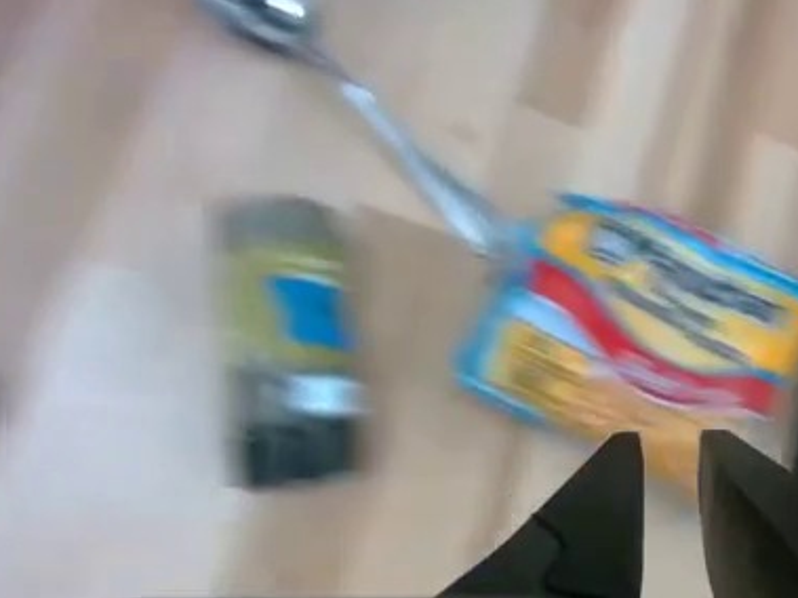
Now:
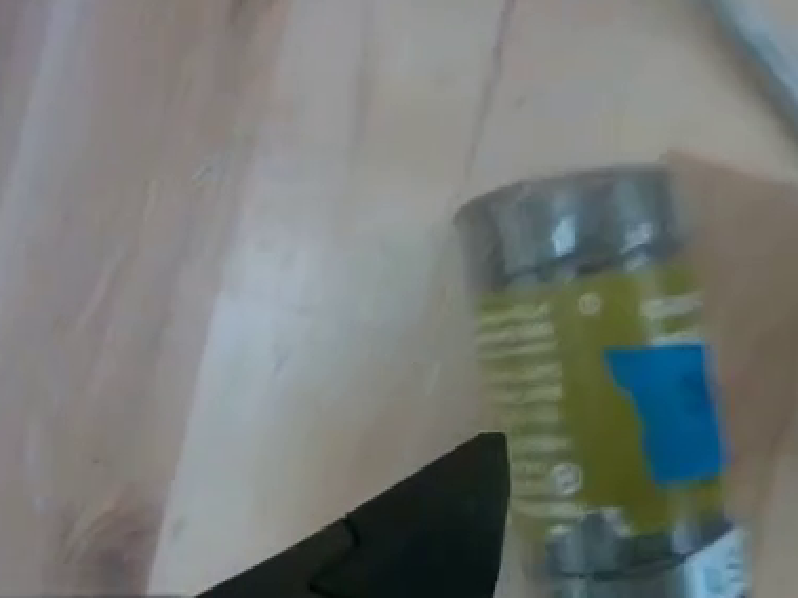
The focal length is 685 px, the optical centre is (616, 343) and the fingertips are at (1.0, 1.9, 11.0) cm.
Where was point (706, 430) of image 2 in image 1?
[330, 326]
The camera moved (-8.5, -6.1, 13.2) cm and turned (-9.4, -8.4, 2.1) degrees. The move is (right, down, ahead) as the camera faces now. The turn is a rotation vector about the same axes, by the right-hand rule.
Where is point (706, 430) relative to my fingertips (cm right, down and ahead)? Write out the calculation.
Match in image 1: (330, 326)
Lens distortion: small
With the camera's turn undone = (330, 326) rotated by (9.4, 8.4, -2.1) degrees = (436, 224)
Disparity in x = 436 - 706 = -270 px
Pixels from centre = 436 - 616 = -180 px
Depth = (focal length * move right - pixels from centre * move ahead) / disparity = (685 * (-8.5) - (-180) * 13.2) / (-270) = (-5822.5 - (-2376)) / (-270) = -3446.5 / (-270) = 12.8 cm
Right of the camera = (x - centre x) * depth / focal length = (706 - 616) * 12.8 / 685 = 1.7 cm
Down from the camera = (y - centre y) * depth / focal length = (430 - 343) * 12.8 / 685 = 1.6 cm
Offset = (right, down, depth) - fingertips = (1.7, 1.6, 12.8) - (1.0, 1.9, 11.0) = (0.7, -0.3, 1.8) cm
If I closed now, would that point be between the fingertips? no
